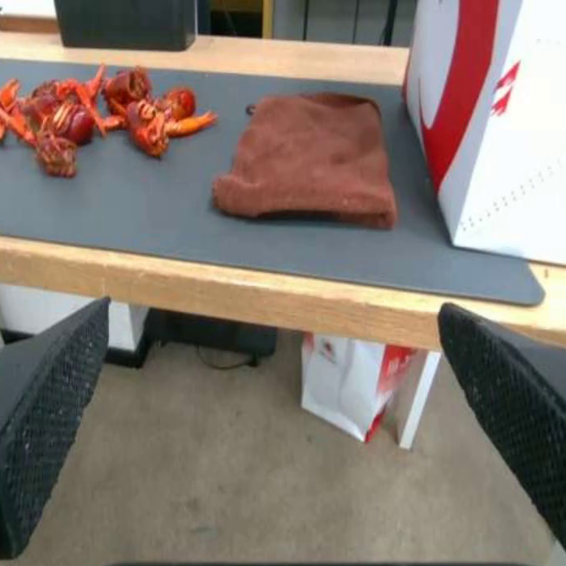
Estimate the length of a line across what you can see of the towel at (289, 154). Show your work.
Actual span ≈ 12.9 cm
Edges: (235, 150), (388, 163)
Apparent span = √((388 − 235)² + (163 − 150)²) = 154 px
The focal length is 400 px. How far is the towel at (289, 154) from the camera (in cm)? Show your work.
Depth = focal length × actual span ÷ apparent span = 400 × 12.9 ÷ 154 = 33.5 cm
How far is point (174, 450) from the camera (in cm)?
113.7
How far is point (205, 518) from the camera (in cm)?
101.0
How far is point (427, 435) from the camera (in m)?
1.169
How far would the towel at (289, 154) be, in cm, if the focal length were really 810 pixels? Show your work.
Depth = focal length × actual span ÷ apparent span = 810 × 12.9 ÷ 154 = 67.9 cm
